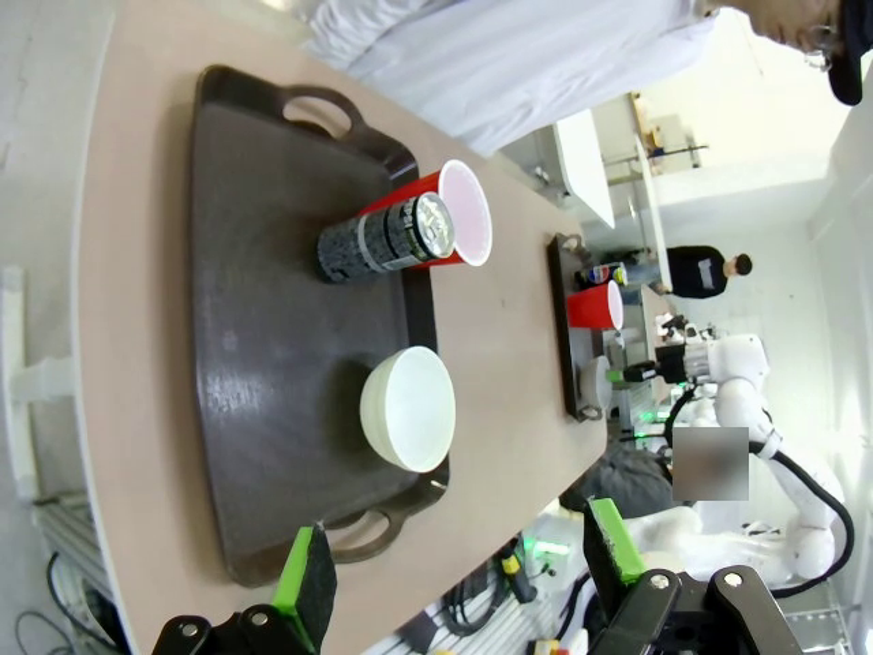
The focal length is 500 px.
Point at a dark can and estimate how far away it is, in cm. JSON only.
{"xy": [411, 232], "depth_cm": 35.3}
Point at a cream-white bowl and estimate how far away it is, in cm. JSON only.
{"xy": [407, 399], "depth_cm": 42.0}
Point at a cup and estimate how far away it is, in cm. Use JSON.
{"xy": [595, 307], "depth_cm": 99.6}
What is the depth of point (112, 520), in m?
0.239
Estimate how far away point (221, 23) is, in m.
0.343
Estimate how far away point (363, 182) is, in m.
0.491
